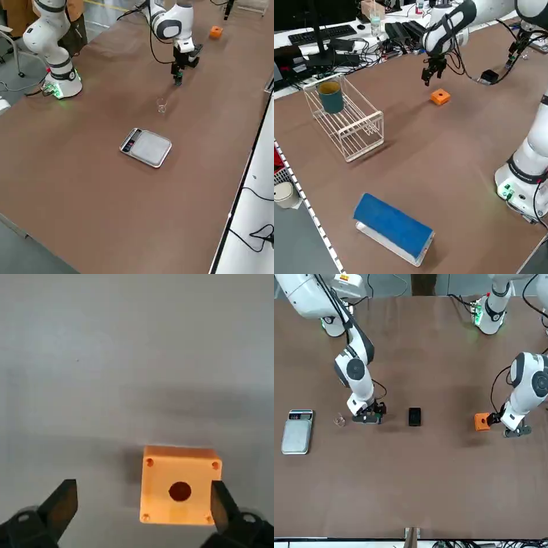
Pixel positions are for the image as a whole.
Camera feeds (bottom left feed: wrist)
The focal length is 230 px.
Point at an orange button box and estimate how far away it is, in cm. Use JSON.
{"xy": [180, 485], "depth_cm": 22.2}
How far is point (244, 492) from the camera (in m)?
0.259
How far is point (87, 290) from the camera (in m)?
0.221
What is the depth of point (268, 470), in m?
0.256
